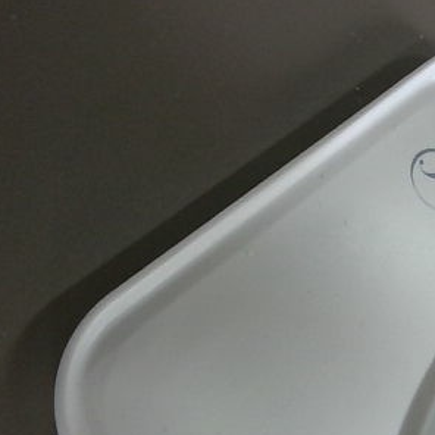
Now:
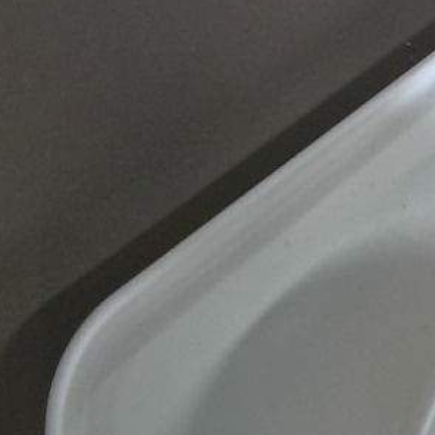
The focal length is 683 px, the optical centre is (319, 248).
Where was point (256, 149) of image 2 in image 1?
[228, 176]
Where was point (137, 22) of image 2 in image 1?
[134, 72]
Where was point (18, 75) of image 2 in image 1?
[38, 116]
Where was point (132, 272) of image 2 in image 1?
[125, 275]
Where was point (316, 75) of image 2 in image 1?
[279, 115]
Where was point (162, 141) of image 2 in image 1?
[151, 170]
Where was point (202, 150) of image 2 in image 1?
[183, 177]
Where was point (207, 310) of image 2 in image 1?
[184, 307]
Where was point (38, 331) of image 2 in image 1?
[51, 320]
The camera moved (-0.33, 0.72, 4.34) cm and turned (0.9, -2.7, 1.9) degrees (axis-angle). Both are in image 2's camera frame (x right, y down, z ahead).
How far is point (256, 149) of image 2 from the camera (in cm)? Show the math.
In image 1: (228, 176)
Lens distortion: small
With the camera's turn undone = (228, 176) rotated by (-0.9, 2.7, -1.9) degrees = (259, 190)
Disparity in y = 190 - 149 = 41 px
Pixels from centre = 190 - 248 = -58 px
Depth = (focal length · move down - pixels from centre · move ahead) / disparity = (683 · 0.72 - (-58) · 4.34) / 41 = (491.76 - (-251.72)) / 41 = 743.48 / 41 = 18.1 cm
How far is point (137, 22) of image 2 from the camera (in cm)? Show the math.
In image 1: (134, 72)
Lens distortion: small
With the camera's turn undone = (134, 72) rotated by (-0.9, 2.7, -1.9) degrees = (163, 91)
Disparity in y = 91 - 22 = 69 px
Pixels from centre = 91 - 248 = -157 px
Depth = (focal length · move down - pixels from centre · move ahead) / disparity = (683 · 0.72 - (-157) · 4.34) / 69 = (491.76 - (-681.38)) / 69 = 1173.14 / 69 = 17.0 cm
